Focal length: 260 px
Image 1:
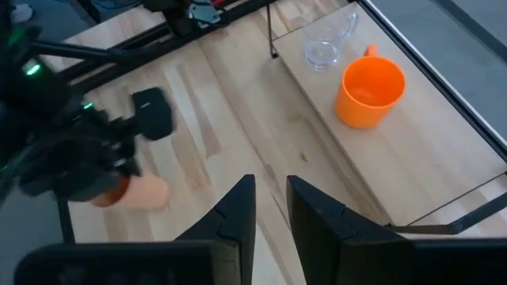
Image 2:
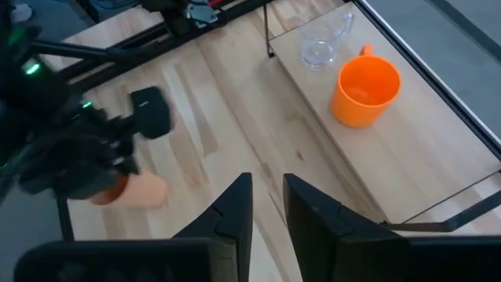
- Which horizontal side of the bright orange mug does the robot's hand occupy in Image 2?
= left
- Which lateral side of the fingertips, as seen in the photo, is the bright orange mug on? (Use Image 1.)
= right
